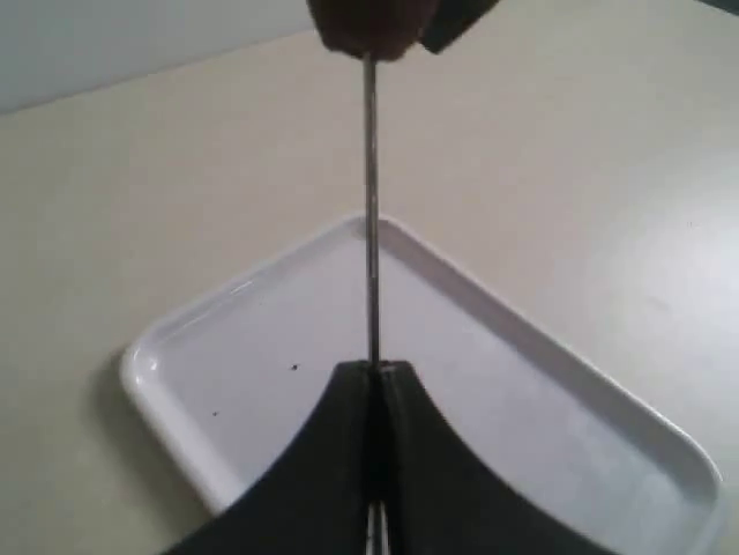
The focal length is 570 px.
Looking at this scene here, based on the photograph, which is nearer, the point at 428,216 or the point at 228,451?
the point at 228,451

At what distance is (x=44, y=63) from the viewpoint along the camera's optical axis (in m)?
0.457

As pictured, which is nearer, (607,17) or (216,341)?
(216,341)

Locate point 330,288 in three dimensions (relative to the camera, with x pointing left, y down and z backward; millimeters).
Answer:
(22, 22, -346)

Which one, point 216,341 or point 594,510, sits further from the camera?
point 216,341

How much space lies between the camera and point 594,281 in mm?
372

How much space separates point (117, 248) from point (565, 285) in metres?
0.285

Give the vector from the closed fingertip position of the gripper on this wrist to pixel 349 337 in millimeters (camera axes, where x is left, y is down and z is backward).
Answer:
(12, 16, -202)

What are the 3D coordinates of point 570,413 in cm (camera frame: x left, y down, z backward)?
(-10.7, 8.5, -30.0)

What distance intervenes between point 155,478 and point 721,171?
1.563 ft

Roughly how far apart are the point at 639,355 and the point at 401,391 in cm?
27.9

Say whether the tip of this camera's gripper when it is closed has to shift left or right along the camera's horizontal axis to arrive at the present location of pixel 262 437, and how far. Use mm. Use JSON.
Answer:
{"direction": "left", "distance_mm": 52}

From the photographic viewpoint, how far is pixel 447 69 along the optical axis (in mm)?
568

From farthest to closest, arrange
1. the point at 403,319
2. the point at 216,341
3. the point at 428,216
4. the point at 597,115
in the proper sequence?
the point at 597,115, the point at 428,216, the point at 403,319, the point at 216,341

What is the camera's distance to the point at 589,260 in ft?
1.266

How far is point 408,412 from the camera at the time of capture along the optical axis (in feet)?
0.305

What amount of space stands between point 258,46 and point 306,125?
0.148 metres

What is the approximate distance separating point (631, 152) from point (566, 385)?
0.262 m

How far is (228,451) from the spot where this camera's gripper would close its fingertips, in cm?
17.5

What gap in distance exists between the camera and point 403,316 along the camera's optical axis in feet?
1.101

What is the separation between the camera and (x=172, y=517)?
24.8cm

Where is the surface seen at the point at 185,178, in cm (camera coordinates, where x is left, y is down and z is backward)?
(13.2, -5.3, -41.3)

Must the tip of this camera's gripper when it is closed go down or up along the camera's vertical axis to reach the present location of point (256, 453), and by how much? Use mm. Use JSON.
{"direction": "down", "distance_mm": 63}

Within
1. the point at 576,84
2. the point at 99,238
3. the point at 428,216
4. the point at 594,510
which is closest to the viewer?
the point at 594,510

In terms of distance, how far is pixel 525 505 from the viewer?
7.0 cm

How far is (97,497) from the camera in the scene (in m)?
0.251

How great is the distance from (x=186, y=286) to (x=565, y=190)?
0.287 metres
